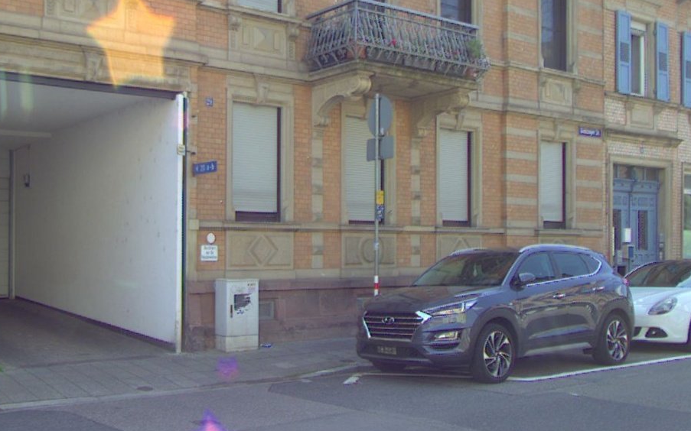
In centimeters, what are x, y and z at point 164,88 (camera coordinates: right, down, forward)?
(-269, -183, 1100)

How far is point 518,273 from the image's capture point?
10.1 m

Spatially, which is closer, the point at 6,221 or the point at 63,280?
the point at 63,280

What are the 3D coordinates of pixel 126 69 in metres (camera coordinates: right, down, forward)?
(-3.12, -2.02, 10.45)

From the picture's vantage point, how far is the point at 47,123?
14.1 m

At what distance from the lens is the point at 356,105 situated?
13.7 m

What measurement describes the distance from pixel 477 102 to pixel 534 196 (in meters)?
2.48

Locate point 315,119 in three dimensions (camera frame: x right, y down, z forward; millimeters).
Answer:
(-528, -1552, 12830)

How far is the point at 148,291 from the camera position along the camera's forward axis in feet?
37.6

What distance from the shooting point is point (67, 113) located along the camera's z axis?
13.0 m

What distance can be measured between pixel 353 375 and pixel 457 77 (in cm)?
609

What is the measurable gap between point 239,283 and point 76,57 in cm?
398

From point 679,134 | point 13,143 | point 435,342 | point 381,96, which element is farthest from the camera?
point 679,134

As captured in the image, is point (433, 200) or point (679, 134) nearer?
point (433, 200)

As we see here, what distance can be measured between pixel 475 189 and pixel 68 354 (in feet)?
29.3

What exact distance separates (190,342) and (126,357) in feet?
3.74

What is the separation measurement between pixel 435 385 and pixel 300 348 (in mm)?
3002

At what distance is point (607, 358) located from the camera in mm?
11381

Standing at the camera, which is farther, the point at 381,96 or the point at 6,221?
the point at 6,221

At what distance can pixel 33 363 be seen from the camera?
932 centimetres

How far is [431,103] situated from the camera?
14124 mm

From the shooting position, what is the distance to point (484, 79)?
16118 mm

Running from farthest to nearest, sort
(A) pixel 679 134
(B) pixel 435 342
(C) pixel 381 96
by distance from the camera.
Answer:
1. (A) pixel 679 134
2. (C) pixel 381 96
3. (B) pixel 435 342
